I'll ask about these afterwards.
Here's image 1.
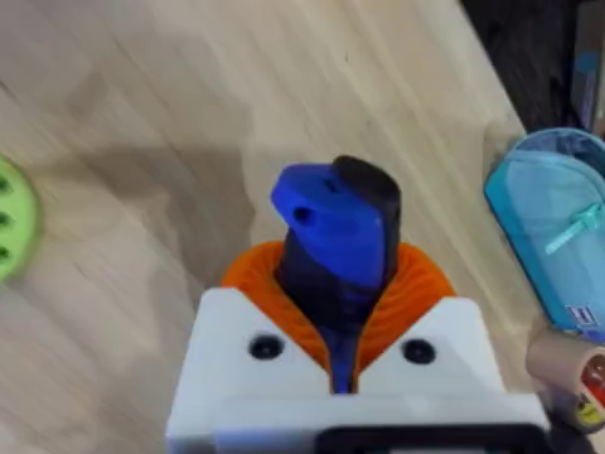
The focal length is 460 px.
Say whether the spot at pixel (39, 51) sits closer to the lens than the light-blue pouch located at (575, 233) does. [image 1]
yes

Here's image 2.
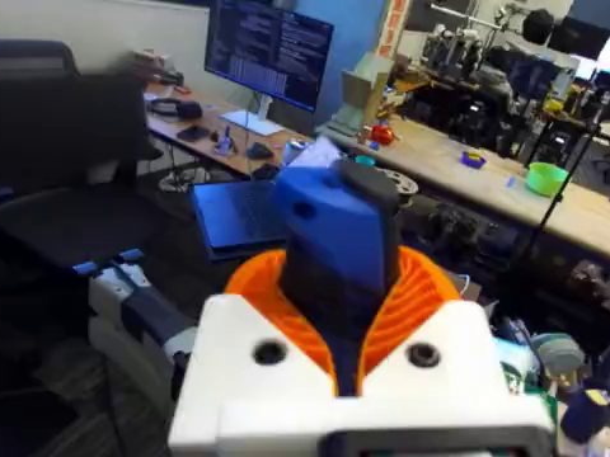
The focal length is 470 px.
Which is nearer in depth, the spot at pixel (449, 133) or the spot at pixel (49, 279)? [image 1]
the spot at pixel (49, 279)

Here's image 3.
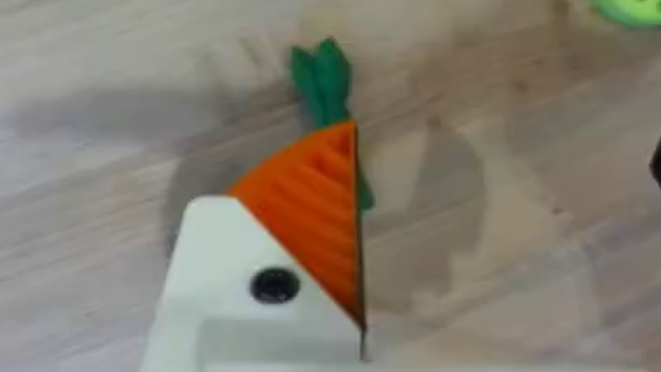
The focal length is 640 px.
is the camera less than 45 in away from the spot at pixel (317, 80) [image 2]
no

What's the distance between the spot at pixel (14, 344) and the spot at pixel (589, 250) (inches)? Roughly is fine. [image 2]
91 in

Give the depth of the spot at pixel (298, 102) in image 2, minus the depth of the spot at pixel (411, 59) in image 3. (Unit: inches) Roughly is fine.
61 in

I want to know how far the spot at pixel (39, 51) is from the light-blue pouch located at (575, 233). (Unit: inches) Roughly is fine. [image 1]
16 in

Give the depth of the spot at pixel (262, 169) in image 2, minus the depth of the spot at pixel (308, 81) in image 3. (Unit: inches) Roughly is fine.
52 in

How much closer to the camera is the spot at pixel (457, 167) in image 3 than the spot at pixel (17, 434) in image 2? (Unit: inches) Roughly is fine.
43 in

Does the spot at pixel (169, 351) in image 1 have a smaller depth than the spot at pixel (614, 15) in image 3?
yes

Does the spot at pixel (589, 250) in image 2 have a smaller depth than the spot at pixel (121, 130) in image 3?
no

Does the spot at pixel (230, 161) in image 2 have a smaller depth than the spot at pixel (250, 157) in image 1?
no

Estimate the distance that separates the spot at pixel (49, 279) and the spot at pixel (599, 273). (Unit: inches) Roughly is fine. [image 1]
17 in

